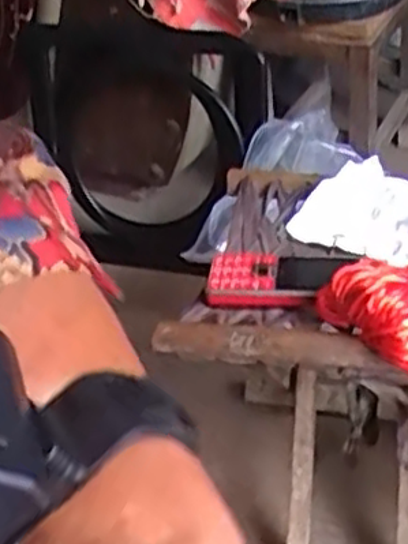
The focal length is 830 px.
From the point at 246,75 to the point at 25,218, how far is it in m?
0.80

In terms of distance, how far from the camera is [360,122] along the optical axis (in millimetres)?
1128

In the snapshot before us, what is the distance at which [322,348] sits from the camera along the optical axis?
1.923ft

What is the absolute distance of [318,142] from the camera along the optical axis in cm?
107.9

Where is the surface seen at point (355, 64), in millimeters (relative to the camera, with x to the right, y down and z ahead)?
(203, -278, 1081)

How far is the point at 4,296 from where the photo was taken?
293 mm

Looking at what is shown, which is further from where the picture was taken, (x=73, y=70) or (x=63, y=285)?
(x=73, y=70)

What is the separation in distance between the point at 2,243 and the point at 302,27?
32.61 inches

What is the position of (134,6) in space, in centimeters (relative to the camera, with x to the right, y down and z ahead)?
(-9.0, -34.2, 105.2)

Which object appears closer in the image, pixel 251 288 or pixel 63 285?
pixel 63 285

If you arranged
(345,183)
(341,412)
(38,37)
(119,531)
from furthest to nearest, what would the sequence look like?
(38,37), (341,412), (345,183), (119,531)

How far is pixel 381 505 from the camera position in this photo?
0.92 m

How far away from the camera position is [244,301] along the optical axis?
632 mm

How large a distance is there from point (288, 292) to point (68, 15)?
68.8cm

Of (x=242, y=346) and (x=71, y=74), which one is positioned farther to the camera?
(x=71, y=74)

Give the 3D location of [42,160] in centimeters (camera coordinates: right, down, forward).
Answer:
(-7.1, -5.0, 37.1)

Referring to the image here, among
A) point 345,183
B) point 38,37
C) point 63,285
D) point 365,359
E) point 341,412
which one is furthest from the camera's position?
point 38,37

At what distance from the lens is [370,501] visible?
0.92 meters

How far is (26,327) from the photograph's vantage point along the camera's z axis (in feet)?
0.92

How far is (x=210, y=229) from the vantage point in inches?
39.37

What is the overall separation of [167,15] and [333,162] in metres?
0.29

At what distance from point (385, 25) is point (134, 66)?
1.134ft
